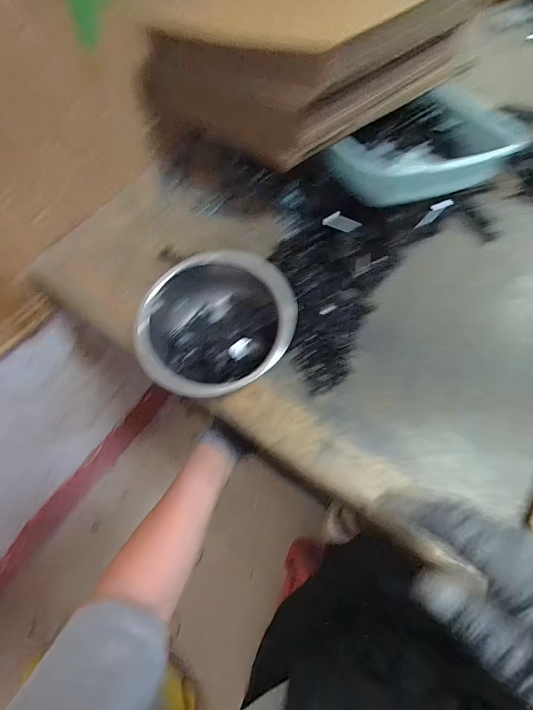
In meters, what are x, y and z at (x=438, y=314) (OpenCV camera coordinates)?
(0.231, -0.055, 0.450)

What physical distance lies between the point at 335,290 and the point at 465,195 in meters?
0.280

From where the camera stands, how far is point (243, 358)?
41.3 centimetres

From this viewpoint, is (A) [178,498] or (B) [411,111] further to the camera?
(B) [411,111]

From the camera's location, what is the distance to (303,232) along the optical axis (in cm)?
52.4

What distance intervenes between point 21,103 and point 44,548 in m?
1.033

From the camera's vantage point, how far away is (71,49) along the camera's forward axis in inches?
18.34

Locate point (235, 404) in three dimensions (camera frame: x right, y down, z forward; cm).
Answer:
(-3.8, 6.0, 40.6)

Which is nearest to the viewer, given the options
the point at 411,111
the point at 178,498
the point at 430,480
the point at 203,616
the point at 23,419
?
the point at 430,480

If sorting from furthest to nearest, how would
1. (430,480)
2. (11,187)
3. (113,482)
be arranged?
(113,482) → (11,187) → (430,480)

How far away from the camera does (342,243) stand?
49.5 cm

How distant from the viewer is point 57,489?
35.49 inches

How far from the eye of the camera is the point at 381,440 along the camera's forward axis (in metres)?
0.379

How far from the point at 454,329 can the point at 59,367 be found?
0.735m

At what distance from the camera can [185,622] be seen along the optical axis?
888 millimetres

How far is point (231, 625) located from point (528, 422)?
917 mm

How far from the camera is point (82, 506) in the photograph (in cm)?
98.9

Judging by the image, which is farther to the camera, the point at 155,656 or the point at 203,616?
the point at 203,616

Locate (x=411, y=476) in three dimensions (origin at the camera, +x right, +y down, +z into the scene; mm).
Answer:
(156, 131, 359)

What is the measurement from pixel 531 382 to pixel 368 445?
214 millimetres

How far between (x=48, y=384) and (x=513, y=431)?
0.810 m

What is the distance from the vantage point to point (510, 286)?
18.44 inches

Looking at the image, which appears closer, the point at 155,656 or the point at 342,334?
the point at 155,656
